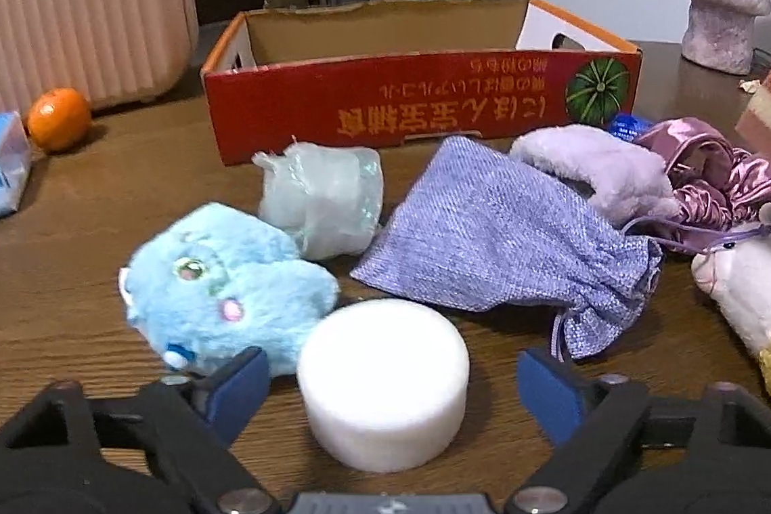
depth to the lilac drawstring bag seen at 485,231: 0.212 meters
